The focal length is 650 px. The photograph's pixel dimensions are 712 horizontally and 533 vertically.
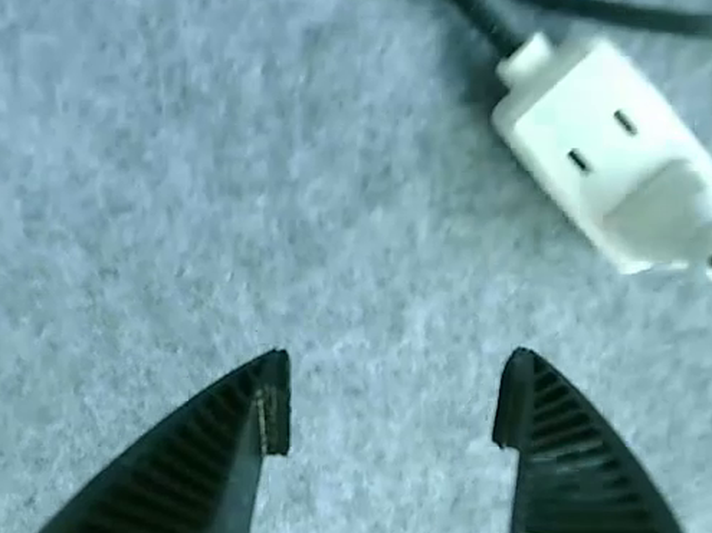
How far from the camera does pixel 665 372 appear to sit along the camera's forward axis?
18.2cm

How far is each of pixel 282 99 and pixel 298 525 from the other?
0.375 ft

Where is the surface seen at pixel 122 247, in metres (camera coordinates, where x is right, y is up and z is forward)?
(-0.055, 0.004, 0.153)

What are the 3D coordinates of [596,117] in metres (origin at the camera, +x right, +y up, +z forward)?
(0.053, 0.033, 0.143)

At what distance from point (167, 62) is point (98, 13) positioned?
0.056 feet

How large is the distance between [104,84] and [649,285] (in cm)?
14.4

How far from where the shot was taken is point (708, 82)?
15.9cm

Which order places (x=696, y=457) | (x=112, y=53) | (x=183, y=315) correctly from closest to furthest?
(x=112, y=53), (x=183, y=315), (x=696, y=457)

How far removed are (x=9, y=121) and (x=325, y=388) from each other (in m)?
0.098

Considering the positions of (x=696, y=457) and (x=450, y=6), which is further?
(x=696, y=457)

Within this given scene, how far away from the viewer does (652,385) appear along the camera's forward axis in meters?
0.183

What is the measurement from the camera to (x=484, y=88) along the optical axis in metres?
0.153

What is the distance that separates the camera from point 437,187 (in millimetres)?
159

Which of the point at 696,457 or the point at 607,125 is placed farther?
the point at 696,457

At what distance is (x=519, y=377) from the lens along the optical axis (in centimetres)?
11.3

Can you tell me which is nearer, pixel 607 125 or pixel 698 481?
pixel 607 125

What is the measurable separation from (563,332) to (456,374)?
0.030 m

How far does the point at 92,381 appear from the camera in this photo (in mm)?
161

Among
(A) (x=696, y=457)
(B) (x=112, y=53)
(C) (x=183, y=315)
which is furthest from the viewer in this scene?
(A) (x=696, y=457)

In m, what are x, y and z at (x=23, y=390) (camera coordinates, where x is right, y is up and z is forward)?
(-0.082, -0.030, 0.160)

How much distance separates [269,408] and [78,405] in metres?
0.076

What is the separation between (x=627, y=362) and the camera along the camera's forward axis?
0.590 feet

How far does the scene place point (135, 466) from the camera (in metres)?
0.091
